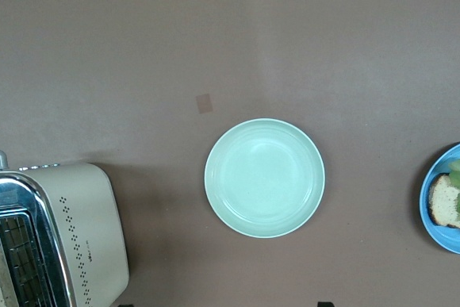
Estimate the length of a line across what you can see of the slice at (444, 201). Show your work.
True span ≈ 8.5 cm
Opposite edges: (438, 178), (451, 226)
Span in the image = √((451 - 438)² + (226 - 178)²) = 50 px
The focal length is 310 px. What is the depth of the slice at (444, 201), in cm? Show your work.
Depth = focal length × true span / span in the image = 310 × 8.5 / 50 = 52.7 cm
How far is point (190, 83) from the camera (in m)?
0.511
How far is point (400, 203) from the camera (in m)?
0.530
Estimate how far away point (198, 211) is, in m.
0.549
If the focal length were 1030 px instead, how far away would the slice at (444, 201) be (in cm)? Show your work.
Depth = focal length × true span / span in the image = 1030 × 8.5 / 50 = 175.1 cm
